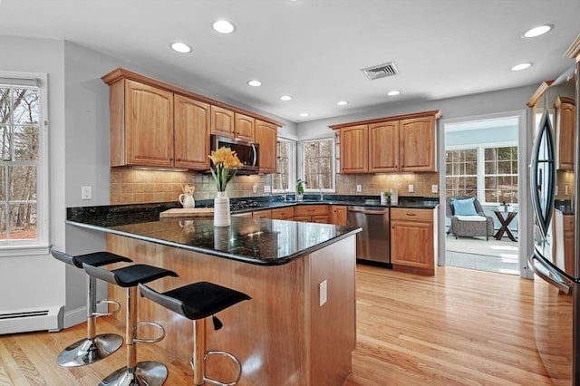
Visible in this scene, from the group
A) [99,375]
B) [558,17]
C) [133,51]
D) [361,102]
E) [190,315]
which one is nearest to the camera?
[190,315]

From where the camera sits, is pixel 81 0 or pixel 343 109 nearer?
pixel 81 0

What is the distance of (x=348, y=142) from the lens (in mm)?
4797

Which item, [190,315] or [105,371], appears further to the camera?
[105,371]

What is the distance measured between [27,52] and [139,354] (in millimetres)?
2667

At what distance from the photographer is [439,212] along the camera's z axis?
430 centimetres

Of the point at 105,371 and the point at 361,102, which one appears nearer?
the point at 105,371

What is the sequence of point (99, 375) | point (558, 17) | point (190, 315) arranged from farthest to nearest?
point (558, 17) > point (99, 375) > point (190, 315)

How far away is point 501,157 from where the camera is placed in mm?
6602

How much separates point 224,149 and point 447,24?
202cm

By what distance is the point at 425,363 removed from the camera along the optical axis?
1.96 metres

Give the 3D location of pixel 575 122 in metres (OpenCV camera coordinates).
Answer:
(1.51, -0.37, 1.51)

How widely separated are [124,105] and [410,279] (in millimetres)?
3843

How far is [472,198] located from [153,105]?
22.1 ft

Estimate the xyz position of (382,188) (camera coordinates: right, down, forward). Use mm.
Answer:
(1566, -69, 4805)

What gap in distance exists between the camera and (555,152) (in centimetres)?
172

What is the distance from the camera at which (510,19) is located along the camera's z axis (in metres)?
2.21

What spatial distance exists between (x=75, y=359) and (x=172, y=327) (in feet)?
2.12

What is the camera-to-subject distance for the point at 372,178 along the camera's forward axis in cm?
493

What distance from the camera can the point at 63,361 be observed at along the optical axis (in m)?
1.96

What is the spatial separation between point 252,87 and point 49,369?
3.33 metres

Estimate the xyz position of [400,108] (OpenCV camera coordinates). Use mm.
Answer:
(1761, -1355, 4559)

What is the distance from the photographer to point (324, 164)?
5570 mm
